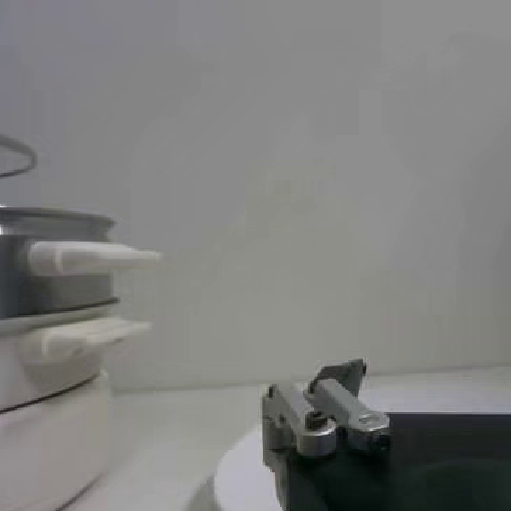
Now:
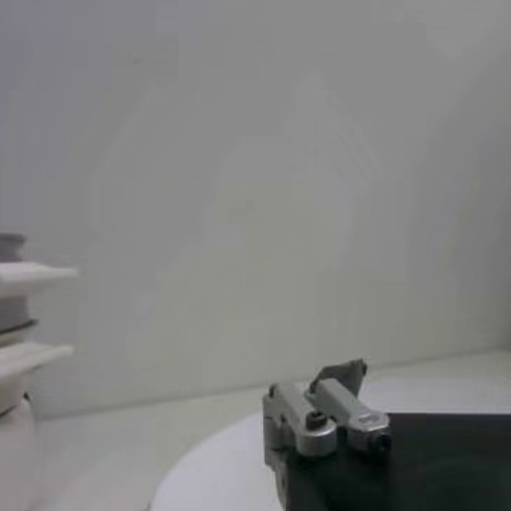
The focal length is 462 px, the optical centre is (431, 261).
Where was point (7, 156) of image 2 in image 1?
[100, 152]
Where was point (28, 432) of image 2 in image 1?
[106, 402]
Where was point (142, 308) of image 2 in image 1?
[205, 298]
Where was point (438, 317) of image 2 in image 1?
[484, 326]
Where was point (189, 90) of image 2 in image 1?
[260, 96]
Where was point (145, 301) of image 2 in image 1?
[208, 292]
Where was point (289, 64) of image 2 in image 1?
[353, 73]
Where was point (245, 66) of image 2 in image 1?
[313, 75]
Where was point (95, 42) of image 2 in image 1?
[181, 51]
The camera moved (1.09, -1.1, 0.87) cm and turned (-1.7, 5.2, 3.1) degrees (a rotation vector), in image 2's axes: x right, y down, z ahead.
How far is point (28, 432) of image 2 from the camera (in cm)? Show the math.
In image 1: (106, 402)
Lens distortion: small
Corrected for the turn = (106, 402) rotated by (1.7, -5.2, -3.1) degrees = (51, 416)
Shift in x = 51 - 28 = 23 px
Pixels from centre = 51 - 431 = -380 px
Depth = (focal length · move right - pixels from centre · move ahead) / shift = (462 · 1.09 - (-380) · 0.87) / 23 = (503.58 - (-330.6)) / 23 = 834.18 / 23 = 36.3 cm
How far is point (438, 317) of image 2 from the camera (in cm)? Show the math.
In image 1: (484, 326)
Lens distortion: small
Corrected for the turn = (484, 326) rotated by (1.7, -5.2, -3.1) degrees = (445, 310)
Shift in x = 445 - 438 = 7 px, too small to triangulate
Estimated depth ≈ 75.7 cm
